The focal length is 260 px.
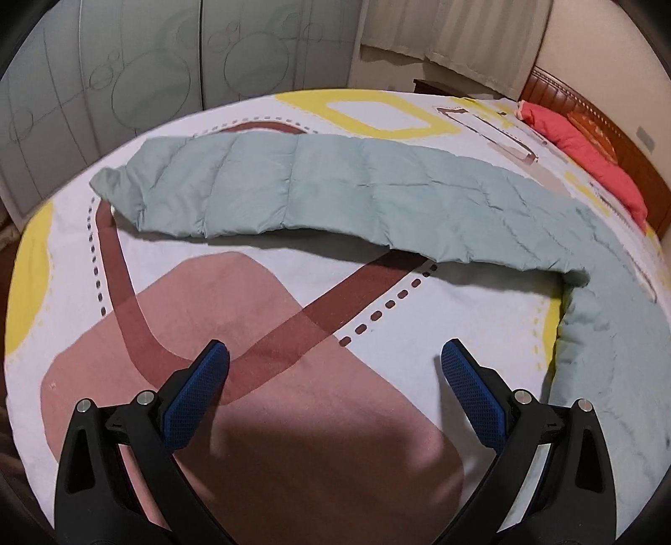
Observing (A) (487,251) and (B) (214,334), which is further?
(A) (487,251)

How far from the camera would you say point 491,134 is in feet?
1.382

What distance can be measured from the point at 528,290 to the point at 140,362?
0.242 metres

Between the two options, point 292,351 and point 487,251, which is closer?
point 292,351

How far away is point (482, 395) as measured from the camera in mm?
70

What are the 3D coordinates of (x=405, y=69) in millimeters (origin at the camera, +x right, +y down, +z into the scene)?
(542, -1596, 1534)

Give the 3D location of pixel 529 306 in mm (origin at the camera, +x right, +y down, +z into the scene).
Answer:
(134, 24, 144)

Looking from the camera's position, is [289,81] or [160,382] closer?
[160,382]

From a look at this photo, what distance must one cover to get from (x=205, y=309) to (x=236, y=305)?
1.6cm

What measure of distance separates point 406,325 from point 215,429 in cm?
10.0

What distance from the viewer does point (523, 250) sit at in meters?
0.143

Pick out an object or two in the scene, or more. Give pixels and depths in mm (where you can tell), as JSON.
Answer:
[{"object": "bedsheet", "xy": [420, 336], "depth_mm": 122}, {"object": "jacket", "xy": [608, 294]}, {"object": "headboard", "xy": [587, 109]}, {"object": "red pillow", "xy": [586, 158]}]

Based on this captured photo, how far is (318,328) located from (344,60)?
2.451m

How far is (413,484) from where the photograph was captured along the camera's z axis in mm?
78

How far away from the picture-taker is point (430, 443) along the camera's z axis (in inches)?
3.52

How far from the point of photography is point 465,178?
198mm

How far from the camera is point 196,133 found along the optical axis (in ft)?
0.710

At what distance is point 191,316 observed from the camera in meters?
0.109
